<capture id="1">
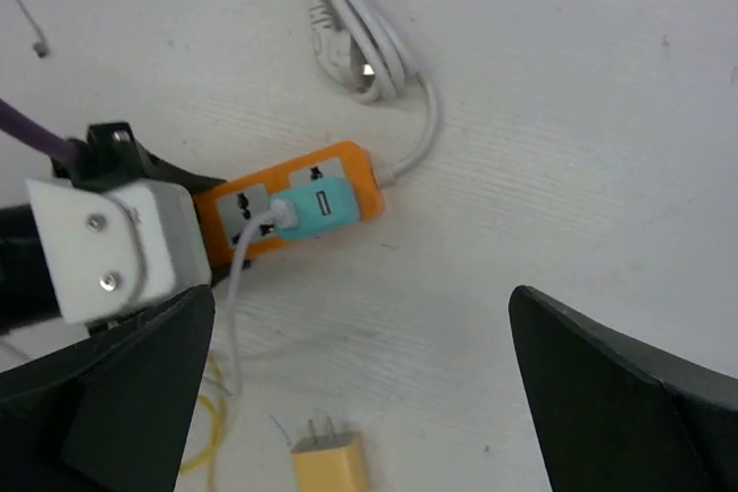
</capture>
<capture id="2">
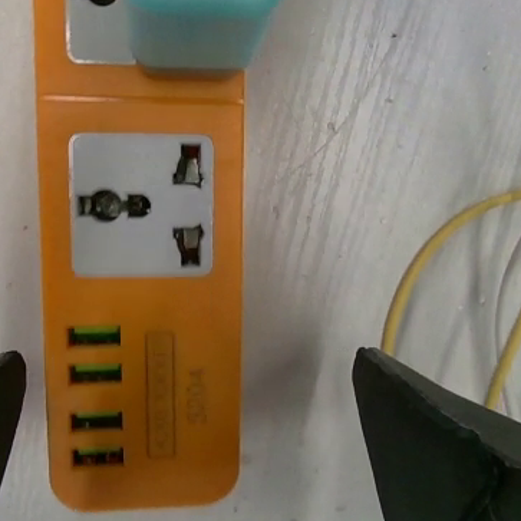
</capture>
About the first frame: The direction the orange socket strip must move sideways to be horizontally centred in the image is right.
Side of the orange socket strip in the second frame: left.
